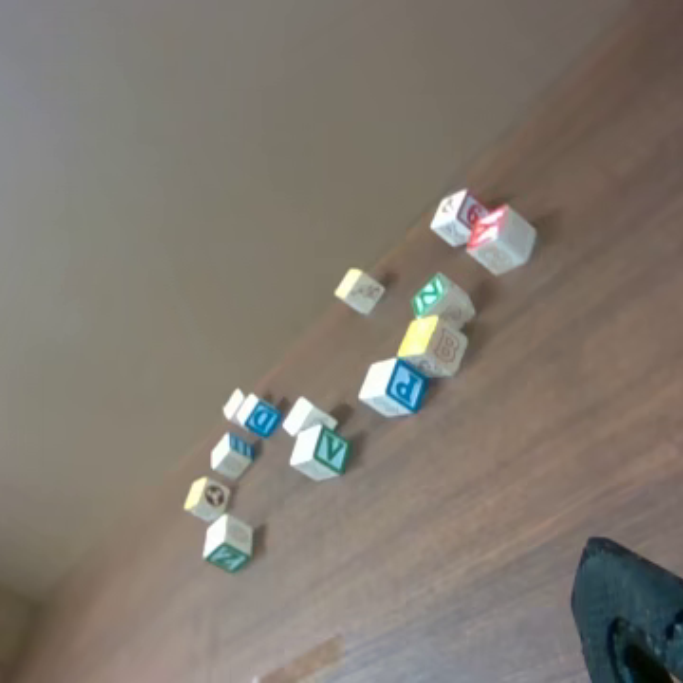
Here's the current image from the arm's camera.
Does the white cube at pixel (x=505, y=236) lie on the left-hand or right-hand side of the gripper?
right

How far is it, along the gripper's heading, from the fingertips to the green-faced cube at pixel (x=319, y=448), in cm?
31.2

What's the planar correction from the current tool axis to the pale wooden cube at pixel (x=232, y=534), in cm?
left by 4.1, down by 28.7

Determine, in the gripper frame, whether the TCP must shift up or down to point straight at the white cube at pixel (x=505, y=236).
down

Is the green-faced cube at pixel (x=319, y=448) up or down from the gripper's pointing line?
down

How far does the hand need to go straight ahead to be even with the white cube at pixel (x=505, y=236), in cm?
33.2

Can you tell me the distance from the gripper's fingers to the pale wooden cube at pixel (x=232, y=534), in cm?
43.5

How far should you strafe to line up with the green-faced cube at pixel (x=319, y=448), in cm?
right by 2.8

